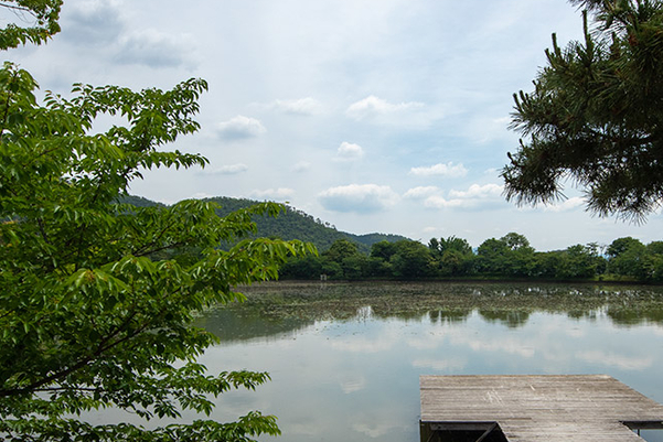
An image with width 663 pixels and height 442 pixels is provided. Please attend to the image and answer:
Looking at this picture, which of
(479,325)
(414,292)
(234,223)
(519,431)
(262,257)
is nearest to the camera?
(262,257)

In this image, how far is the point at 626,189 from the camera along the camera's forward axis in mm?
3217

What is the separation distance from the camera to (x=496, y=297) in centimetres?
3970

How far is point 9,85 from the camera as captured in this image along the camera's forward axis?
147 inches

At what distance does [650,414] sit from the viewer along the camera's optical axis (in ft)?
29.6

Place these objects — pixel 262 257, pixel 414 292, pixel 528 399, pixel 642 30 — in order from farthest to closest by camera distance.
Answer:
1. pixel 414 292
2. pixel 528 399
3. pixel 262 257
4. pixel 642 30

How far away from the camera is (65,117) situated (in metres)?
3.77

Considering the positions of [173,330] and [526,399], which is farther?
[526,399]

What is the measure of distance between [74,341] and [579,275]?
55626mm

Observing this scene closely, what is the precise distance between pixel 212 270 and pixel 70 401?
1.97 metres

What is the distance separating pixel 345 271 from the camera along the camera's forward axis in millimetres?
57097

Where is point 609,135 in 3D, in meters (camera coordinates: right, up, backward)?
(1.41, 0.43, -2.77)

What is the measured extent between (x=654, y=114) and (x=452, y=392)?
994 centimetres

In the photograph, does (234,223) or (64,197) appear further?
(234,223)

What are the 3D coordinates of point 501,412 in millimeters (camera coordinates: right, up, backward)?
(3091, -3475, -9770)

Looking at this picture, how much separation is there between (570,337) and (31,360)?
2004 cm

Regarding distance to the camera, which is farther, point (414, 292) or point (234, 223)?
point (414, 292)

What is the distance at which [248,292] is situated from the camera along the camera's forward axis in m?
45.2

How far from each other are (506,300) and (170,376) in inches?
1381

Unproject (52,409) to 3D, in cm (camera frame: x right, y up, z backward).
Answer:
(-205, -143, -449)

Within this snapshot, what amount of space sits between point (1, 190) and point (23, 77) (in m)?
1.08

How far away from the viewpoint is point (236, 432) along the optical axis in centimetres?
418

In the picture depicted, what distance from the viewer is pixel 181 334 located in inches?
143
